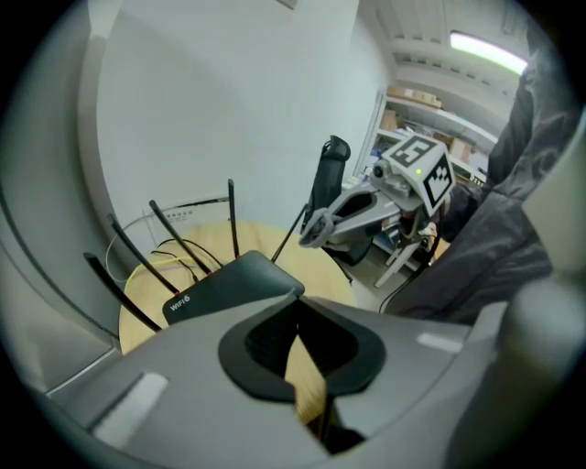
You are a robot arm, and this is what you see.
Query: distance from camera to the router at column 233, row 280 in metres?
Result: 0.264 m.
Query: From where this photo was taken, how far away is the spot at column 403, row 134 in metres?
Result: 1.060 m.
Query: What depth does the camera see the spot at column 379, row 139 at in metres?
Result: 1.354 m.
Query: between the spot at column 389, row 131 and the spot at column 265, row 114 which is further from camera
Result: The spot at column 389, row 131.
